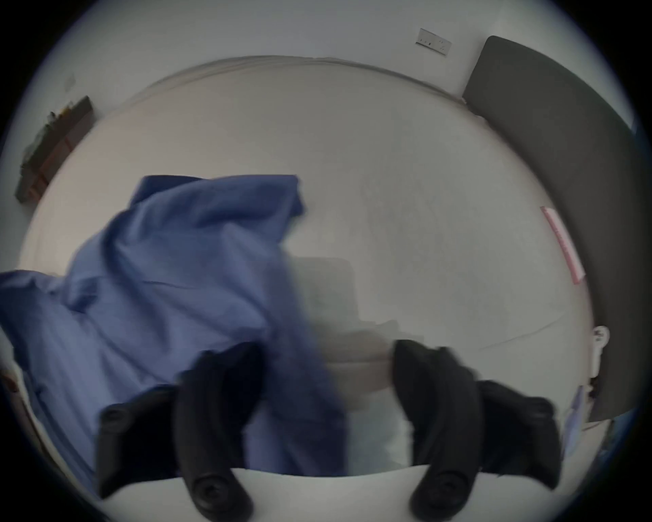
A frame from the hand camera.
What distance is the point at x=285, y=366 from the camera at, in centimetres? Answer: Maybe 10.3 centimetres.
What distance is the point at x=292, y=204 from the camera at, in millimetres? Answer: Roughly 141 millimetres.
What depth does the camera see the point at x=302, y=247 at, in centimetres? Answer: Roughly 13.0 centimetres from the viewpoint.
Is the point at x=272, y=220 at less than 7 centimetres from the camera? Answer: no
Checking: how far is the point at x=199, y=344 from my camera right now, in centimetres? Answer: Its depth is about 10.1 centimetres.
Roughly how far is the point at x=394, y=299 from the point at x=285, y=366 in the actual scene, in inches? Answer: roughly 3.2 inches
